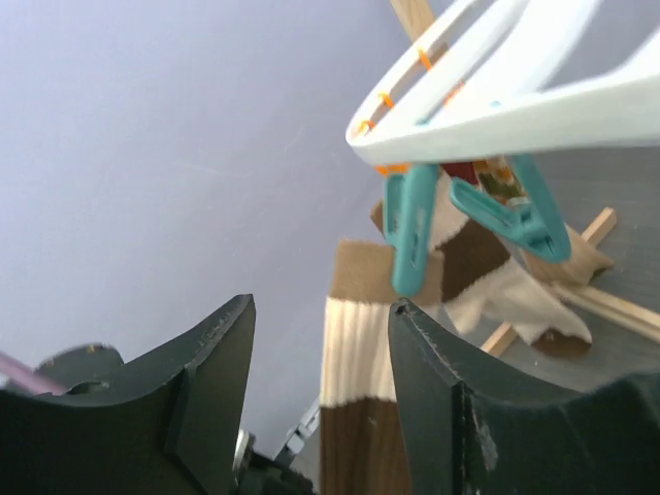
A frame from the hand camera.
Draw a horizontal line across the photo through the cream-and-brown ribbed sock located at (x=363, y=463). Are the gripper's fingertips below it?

No.

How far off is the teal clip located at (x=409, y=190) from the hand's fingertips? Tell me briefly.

That's about 7.2 centimeters.

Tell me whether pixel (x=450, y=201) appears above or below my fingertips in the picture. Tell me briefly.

Pixel (x=450, y=201) appears above the fingertips in the picture.

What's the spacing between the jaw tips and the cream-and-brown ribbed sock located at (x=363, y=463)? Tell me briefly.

roughly 10.3 centimeters

